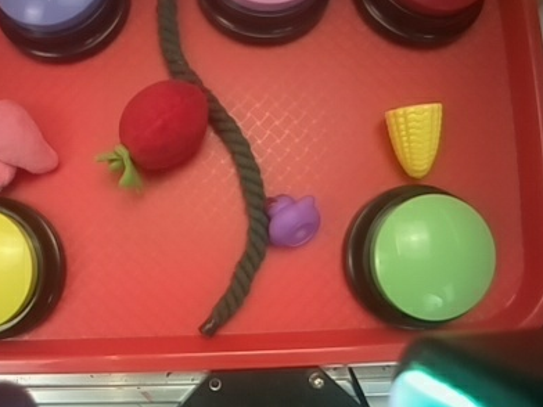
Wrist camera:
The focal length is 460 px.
[INFO] depth of the point at 157,294: 11.1in
[INFO] camera depth of the green button at 431,254: 10.6in
[INFO] the red plush ball at 166,125 depth: 10.4in
[INFO] the corn-shaped toy at 414,137 distance from lens: 11.3in
[INFO] the point at 101,198 depth: 11.2in
